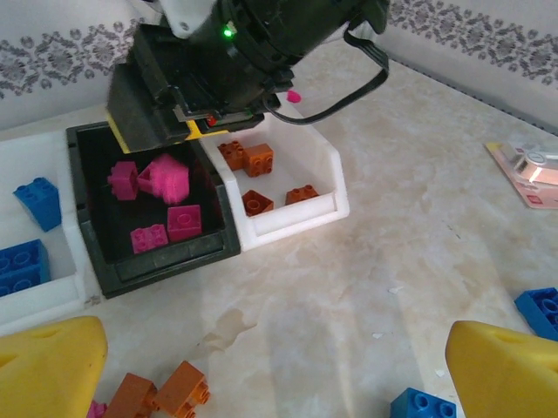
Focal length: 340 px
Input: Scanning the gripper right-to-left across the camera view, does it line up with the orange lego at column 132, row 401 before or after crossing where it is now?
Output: After.
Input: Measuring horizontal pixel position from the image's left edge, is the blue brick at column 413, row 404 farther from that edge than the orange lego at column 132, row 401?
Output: Yes.
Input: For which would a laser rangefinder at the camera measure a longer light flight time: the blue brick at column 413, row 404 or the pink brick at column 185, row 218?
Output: The pink brick.
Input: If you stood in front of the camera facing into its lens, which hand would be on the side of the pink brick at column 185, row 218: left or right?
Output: Right.
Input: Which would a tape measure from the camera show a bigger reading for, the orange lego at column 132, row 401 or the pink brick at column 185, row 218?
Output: The pink brick.
